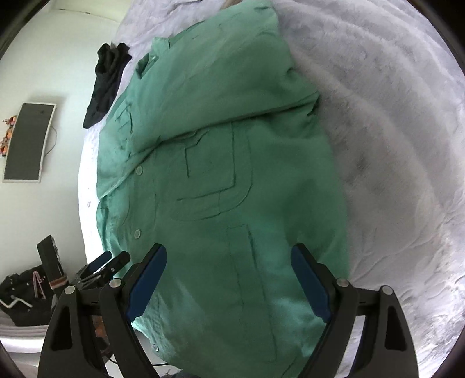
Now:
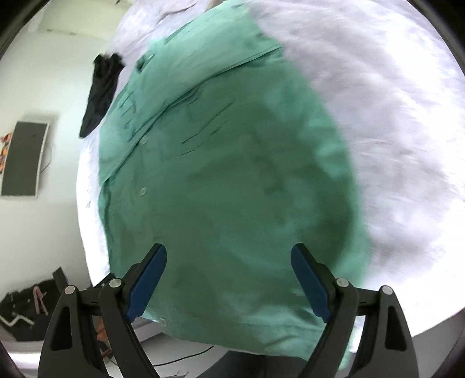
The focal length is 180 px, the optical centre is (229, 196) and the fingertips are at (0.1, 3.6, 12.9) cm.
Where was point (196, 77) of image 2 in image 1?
[197, 116]
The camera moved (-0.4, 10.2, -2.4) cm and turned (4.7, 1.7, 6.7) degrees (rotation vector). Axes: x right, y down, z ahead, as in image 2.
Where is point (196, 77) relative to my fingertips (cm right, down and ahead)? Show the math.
In image 1: (197, 116)
Lens distortion: too large to triangulate
Depth by eye ≈ 21.7 cm
Right of the camera ≈ -4.7 cm
Down from the camera ≈ -17.3 cm
Offset = (right, down, depth) − fingertips = (-4.7, -17.3, 21.7) − (0.1, 3.6, 12.9) = (-4.8, -20.9, 8.8) cm
Would the fingertips close on that exact spot? no
